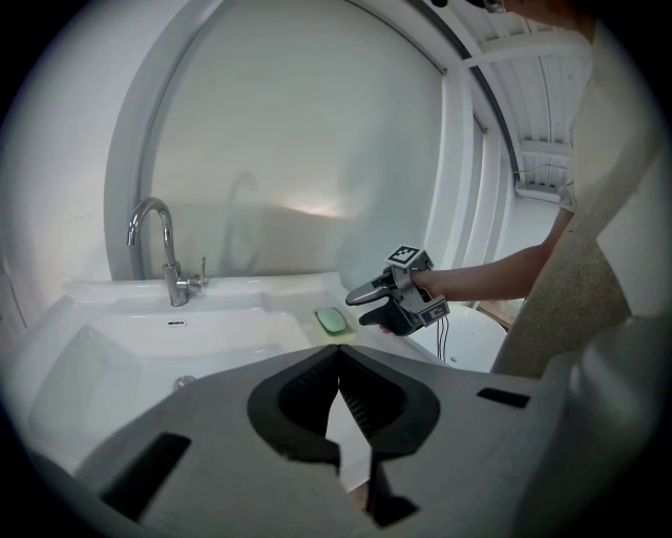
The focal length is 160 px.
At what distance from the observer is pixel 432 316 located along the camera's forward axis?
0.241 m

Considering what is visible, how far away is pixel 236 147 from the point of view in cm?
40.5

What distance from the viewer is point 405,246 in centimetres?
33.2

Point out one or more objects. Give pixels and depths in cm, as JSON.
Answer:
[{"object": "dish", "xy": [332, 322], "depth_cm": 37.2}]

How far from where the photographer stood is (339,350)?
3.77 inches

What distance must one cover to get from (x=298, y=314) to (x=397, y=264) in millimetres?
285

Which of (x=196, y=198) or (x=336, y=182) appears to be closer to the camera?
(x=196, y=198)

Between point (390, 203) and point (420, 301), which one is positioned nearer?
point (420, 301)

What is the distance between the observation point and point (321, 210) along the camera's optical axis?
0.626 metres

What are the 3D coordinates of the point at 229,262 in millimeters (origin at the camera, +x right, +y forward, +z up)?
(-387, 515, 20)

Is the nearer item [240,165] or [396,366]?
[396,366]

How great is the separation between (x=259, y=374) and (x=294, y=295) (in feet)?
1.479

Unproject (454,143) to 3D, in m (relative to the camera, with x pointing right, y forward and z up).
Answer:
(0.821, 0.769, 0.861)

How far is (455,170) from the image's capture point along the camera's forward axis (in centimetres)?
81.3

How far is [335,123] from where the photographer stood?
1.710 feet

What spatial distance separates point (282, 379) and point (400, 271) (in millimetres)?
269

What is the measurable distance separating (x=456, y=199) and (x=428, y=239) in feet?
1.098

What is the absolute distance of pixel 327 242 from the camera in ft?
2.239
